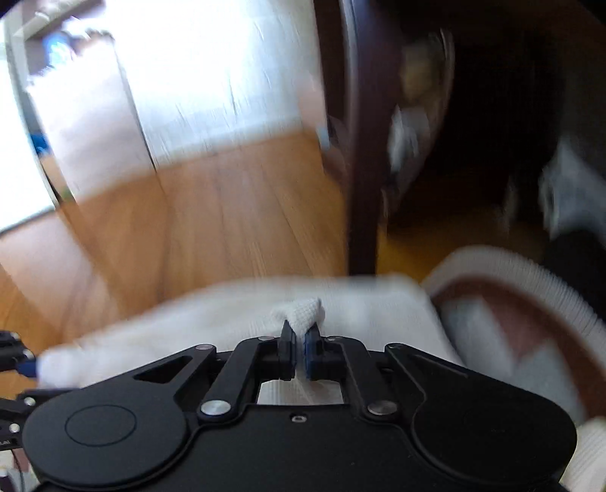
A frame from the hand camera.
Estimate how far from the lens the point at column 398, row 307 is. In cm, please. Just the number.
17.8
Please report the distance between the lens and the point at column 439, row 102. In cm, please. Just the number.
36.2
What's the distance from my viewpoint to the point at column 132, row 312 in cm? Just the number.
46.3
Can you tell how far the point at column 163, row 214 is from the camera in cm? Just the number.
72.7
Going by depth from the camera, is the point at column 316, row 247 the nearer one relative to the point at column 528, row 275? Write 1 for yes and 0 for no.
0
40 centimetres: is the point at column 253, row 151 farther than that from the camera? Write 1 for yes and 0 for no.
1
